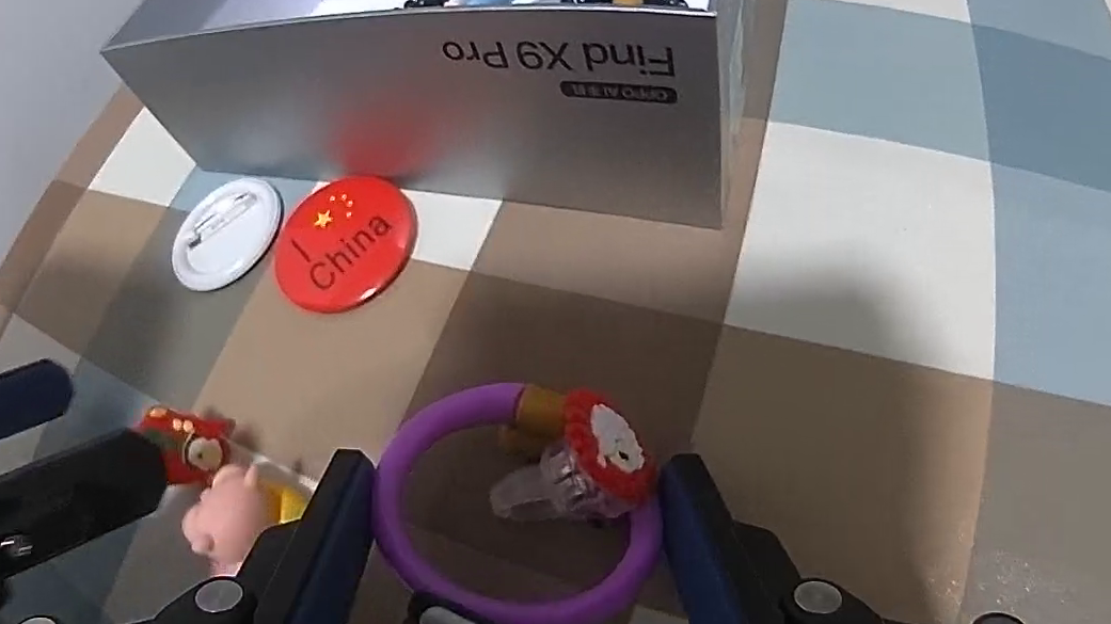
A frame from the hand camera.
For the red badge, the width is 4.3 cm.
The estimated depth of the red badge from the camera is 17.2 cm.
